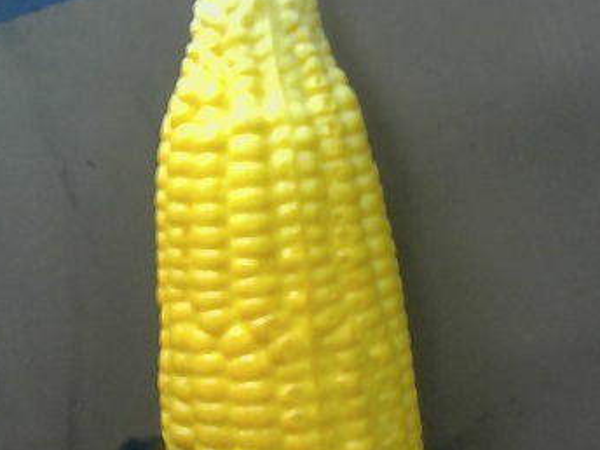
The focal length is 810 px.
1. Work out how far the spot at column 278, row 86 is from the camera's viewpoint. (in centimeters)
13.7
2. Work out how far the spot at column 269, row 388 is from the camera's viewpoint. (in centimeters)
13.7
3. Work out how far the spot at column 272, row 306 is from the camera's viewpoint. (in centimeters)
13.6
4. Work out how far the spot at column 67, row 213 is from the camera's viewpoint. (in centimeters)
17.7
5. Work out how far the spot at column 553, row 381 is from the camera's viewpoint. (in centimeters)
17.8
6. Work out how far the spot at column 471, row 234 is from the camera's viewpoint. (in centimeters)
17.3
